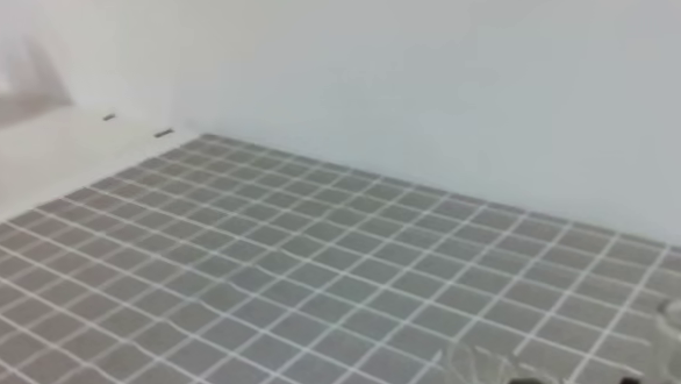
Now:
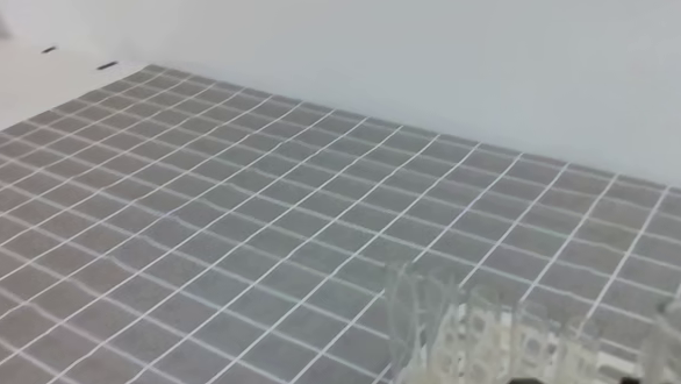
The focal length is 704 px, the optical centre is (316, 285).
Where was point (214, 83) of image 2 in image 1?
[266, 150]
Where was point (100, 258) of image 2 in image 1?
[157, 321]
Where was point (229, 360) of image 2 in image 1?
out of view
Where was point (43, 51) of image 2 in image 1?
[103, 119]
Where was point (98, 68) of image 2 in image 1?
[154, 135]
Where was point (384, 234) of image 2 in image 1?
[433, 301]
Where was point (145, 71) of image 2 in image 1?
[201, 140]
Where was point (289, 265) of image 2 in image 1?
[340, 331]
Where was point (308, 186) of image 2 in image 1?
[357, 252]
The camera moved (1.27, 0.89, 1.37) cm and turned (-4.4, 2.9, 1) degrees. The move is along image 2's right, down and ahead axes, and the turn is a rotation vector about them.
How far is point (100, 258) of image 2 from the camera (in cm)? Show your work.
Match in image 1: (157, 321)
Lens distortion: small
Without the rotation = (157, 321) rotated by (4.4, -2.9, -1) degrees = (119, 270)
Shift in x = 119 - 100 = 19 px
Pixels from centre = 119 - 316 = -197 px
Depth = (focal length * move right - pixels from centre * move ahead) / shift = (704 * 1.27 - (-197) * 1.37) / 19 = (894.08 - (-269.89)) / 19 = 1163.97 / 19 = 61.3 cm
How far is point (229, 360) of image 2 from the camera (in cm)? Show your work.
Match in image 1: out of view, so can't triangulate
Depth by eye ~ 49.7 cm
